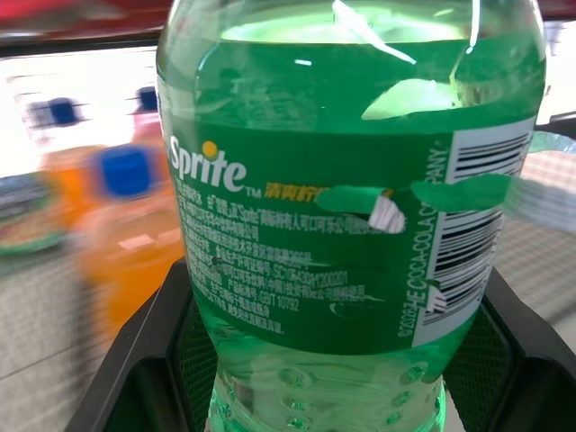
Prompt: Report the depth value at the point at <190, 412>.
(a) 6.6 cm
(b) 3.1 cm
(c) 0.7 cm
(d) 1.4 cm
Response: (a) 6.6 cm

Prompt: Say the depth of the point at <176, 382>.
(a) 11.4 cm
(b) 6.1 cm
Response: (b) 6.1 cm

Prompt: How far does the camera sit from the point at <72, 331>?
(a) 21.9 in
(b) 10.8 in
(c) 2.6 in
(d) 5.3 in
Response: (b) 10.8 in

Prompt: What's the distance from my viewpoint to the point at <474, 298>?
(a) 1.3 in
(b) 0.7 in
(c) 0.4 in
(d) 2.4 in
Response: (d) 2.4 in

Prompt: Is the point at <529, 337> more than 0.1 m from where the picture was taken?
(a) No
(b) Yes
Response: (a) No

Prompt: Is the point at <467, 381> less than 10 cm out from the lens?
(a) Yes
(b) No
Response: (a) Yes

